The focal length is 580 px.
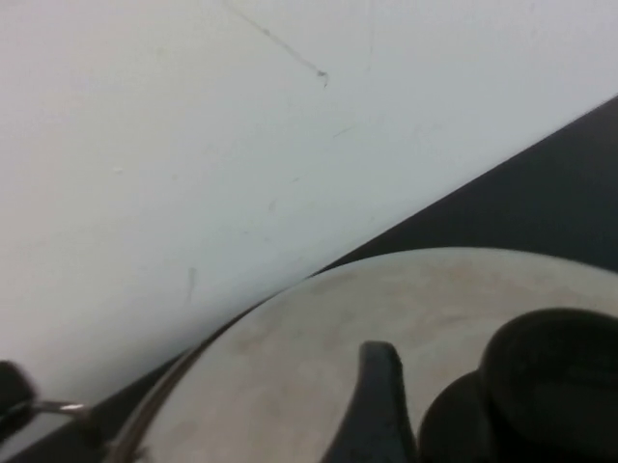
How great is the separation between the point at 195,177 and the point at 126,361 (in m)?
0.124

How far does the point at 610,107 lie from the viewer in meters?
0.599

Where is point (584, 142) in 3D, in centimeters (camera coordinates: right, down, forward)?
(26.3, -9.1, 55.4)

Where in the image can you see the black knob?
[550, 387]

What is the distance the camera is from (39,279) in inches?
11.81

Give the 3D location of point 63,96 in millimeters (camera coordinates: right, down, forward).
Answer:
(-109, -64, 266)

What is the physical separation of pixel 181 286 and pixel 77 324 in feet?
0.205

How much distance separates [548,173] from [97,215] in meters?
0.389

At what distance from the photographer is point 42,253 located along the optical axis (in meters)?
0.294

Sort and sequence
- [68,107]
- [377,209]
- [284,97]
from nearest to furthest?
[68,107] → [284,97] → [377,209]

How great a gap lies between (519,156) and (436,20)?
195 mm

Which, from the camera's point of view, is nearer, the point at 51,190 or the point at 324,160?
the point at 51,190

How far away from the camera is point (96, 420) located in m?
0.352

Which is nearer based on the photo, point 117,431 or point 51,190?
point 51,190

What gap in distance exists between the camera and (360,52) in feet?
1.189

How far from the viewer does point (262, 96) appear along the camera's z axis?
0.332m

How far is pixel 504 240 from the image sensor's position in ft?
1.476

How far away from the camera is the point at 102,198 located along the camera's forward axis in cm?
30.0
